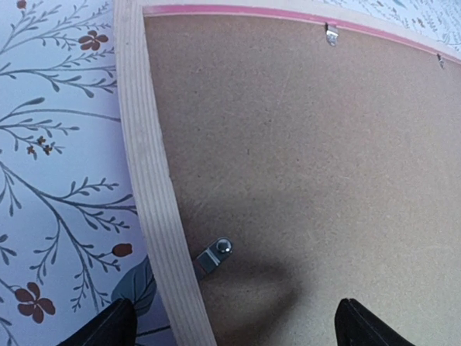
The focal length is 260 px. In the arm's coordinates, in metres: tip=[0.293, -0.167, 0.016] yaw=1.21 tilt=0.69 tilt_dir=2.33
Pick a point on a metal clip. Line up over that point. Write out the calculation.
Metal clip: pixel (218, 251)
Going straight down, the gripper lands at: (224, 306)
Error right in the image ≈ -0.002 m
Error up in the image ≈ 0.025 m
Image right, in the arm's axes = (cos(yaw), sin(yaw)) = (cos(1.21), sin(1.21)) = (0.353, 0.936)
Image up, in the arm's axes = (-sin(yaw), cos(yaw)) = (-0.936, 0.353)
Move = error right × image right + error up × image up = -0.002 × (0.353, 0.936) + 0.025 × (-0.936, 0.353) = (-0.024, 0.007) m
New position = tip + move = (0.293, -0.167) + (-0.024, 0.007) = (0.269, -0.160) m
Distance to move = √((-0.024)² + 0.007²) = 0.025 m
Lined up already (within 0.02 m)? 0.025 ≥ 0.02, so no
